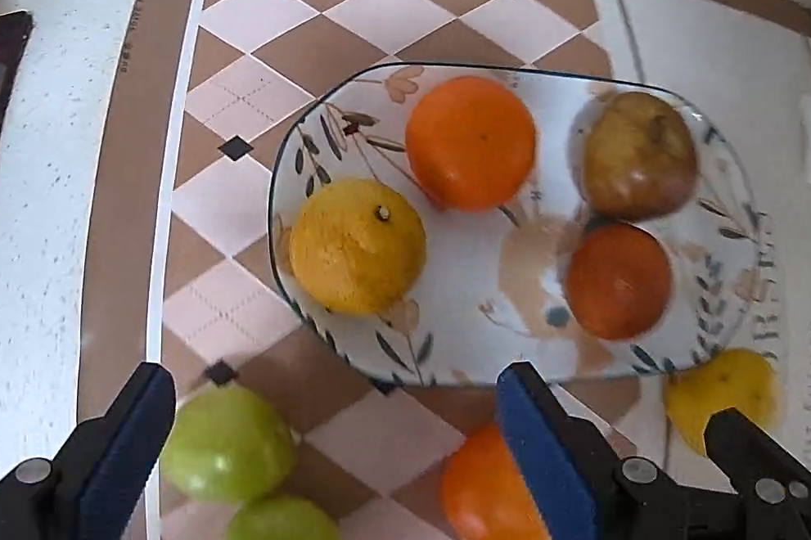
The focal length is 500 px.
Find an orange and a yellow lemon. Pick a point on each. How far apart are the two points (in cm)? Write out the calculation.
Orange: pixel (472, 135), depth ≈ 20.6 cm
Yellow lemon: pixel (358, 239), depth ≈ 19.0 cm
Difference across the image ≈ 6.6 cm
Depth difference = 20.6 − 19.0 = 1.6 cm
Straight-line distance = √(difference across the image² + depth difference²) = √(6.6² + 1.6²) = 6.8 cm
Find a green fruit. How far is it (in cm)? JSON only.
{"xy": [231, 449], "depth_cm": 19.2}
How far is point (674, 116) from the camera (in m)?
0.199
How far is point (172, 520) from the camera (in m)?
0.227
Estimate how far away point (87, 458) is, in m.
0.079
